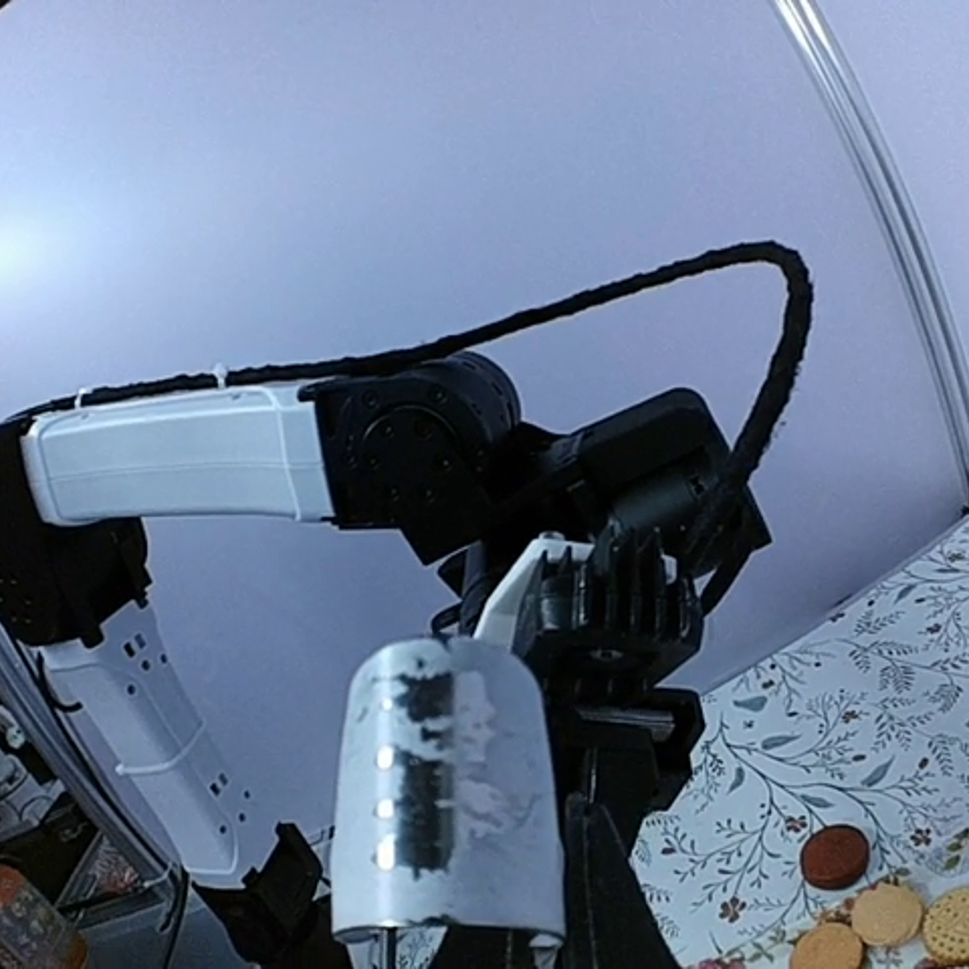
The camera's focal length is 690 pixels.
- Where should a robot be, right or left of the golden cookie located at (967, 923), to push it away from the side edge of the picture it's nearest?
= right
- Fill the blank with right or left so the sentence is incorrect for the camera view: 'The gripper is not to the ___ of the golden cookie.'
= left
